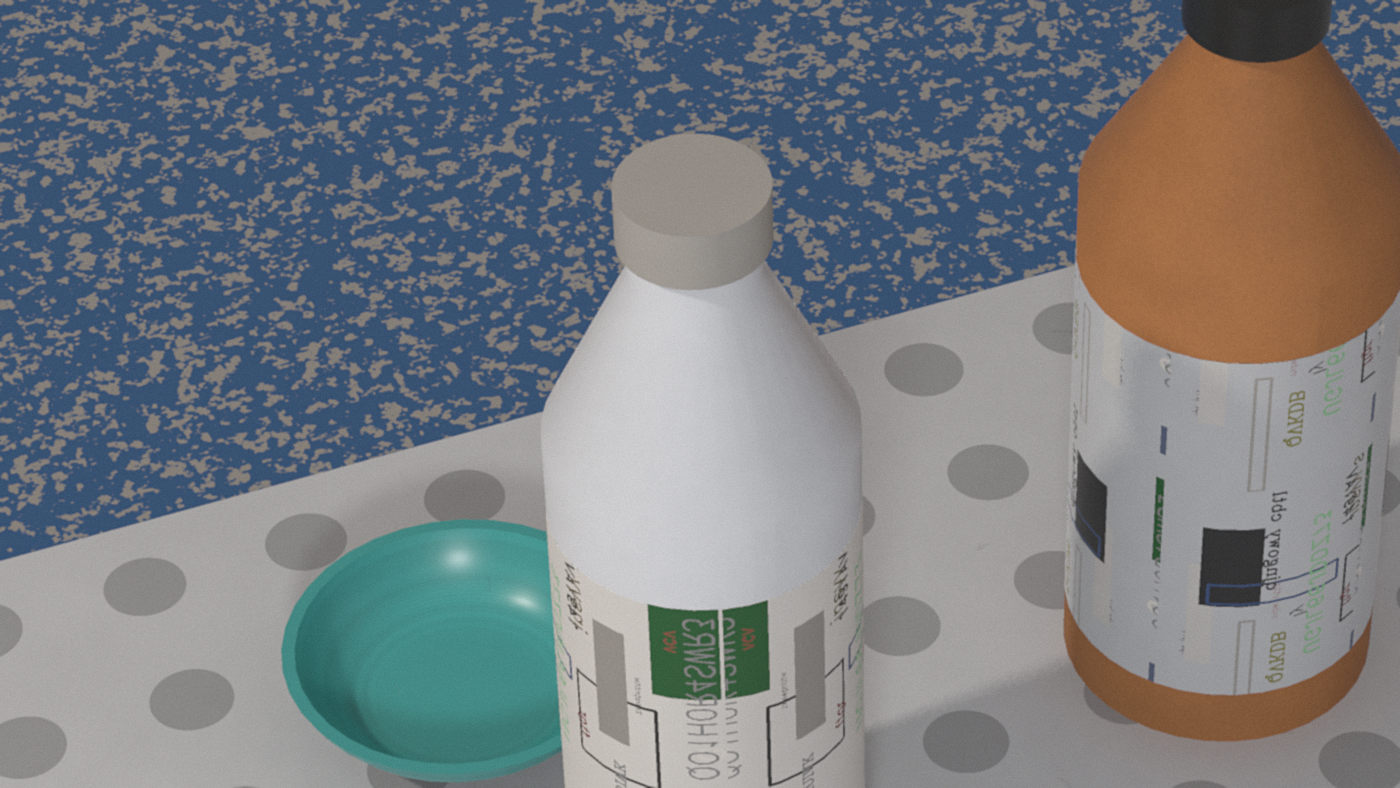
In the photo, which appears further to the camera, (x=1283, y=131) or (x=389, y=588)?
(x=389, y=588)

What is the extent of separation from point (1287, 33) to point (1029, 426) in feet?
0.67

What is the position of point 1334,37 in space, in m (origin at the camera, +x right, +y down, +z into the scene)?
(0.354, -0.199, 2.615)

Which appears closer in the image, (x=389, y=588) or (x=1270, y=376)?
(x=1270, y=376)

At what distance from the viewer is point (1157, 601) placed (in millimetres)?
1013

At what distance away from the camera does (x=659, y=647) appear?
2.991 feet

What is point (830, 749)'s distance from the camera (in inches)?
37.23

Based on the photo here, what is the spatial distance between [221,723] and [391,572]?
0.171 ft

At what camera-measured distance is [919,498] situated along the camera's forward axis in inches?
43.19

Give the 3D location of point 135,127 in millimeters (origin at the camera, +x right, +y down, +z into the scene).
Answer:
(-312, -147, 2586)

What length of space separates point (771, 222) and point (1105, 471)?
15.5 cm

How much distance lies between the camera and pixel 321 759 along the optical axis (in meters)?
1.04

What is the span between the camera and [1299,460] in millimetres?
982

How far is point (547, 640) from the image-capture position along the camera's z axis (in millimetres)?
1059

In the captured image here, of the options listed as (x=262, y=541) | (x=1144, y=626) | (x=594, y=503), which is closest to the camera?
(x=594, y=503)

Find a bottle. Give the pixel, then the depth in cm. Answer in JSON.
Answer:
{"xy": [1232, 381], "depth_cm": 96.4}

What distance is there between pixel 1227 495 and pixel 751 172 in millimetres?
164

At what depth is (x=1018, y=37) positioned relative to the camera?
8.605 ft
